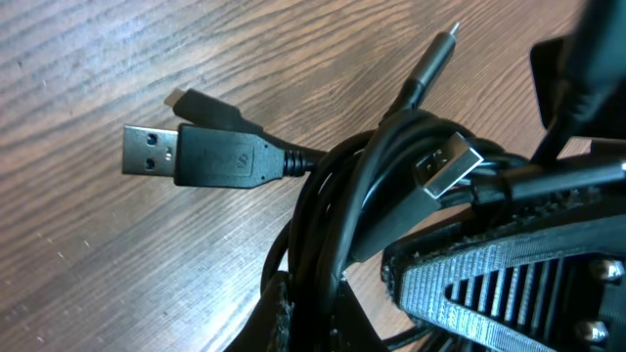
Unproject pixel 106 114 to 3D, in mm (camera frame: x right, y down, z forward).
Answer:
(-116, -34, 176)

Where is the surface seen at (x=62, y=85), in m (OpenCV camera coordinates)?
(-0.132, -0.048, 0.164)

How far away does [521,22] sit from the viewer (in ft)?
1.205

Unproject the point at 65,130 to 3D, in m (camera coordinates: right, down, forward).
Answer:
(-0.133, -0.025, 0.168)

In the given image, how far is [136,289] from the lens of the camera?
7.76 inches

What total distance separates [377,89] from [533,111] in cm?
26.9

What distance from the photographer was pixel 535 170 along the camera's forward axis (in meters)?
0.101

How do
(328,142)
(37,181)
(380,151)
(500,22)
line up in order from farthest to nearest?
(500,22) → (328,142) → (37,181) → (380,151)

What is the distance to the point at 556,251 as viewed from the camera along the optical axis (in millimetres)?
97

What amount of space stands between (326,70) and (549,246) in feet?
0.623

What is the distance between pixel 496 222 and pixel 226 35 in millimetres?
185

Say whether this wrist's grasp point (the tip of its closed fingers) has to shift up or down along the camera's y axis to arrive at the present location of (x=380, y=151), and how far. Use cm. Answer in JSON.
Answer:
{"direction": "up", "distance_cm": 4.1}

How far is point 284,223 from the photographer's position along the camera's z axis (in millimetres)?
244

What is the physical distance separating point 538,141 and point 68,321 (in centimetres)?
52.4

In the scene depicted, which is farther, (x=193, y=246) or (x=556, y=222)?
(x=193, y=246)

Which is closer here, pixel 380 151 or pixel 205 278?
pixel 380 151

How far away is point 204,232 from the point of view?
214mm

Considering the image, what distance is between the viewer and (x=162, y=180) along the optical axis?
19.6 cm

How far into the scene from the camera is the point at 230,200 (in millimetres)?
220

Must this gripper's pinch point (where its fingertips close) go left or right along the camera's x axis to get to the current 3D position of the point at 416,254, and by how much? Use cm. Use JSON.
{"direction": "right", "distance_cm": 3.5}

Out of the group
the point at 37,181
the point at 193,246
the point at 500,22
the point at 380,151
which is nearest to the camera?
the point at 380,151

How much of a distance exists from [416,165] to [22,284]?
209 millimetres

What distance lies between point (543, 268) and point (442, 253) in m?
0.032

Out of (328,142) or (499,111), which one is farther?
(499,111)

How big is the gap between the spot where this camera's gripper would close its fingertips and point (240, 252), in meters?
0.145

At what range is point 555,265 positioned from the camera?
0.100 meters

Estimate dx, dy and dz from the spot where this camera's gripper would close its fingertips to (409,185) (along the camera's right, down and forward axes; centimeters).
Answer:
(3.0, -3.1, 0.0)
